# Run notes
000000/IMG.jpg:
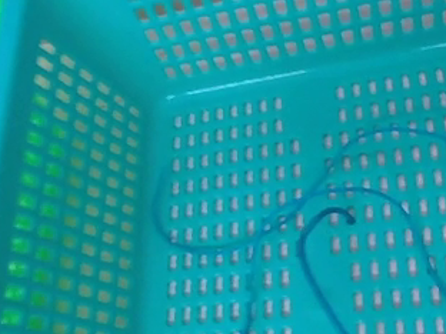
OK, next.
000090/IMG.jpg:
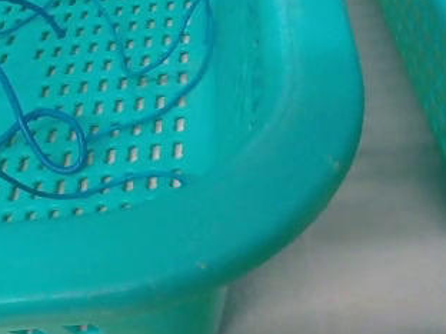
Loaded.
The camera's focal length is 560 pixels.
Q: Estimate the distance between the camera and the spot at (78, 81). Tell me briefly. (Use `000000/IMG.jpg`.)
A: It's roughly 304 millimetres from the lens.
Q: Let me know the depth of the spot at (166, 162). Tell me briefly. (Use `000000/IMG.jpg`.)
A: That's 336 millimetres.
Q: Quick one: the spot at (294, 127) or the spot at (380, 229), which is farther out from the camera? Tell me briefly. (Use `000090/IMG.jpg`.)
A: The spot at (380, 229) is deeper.
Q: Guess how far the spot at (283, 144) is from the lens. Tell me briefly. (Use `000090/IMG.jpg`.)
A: The camera is 69 millimetres from the spot at (283, 144).
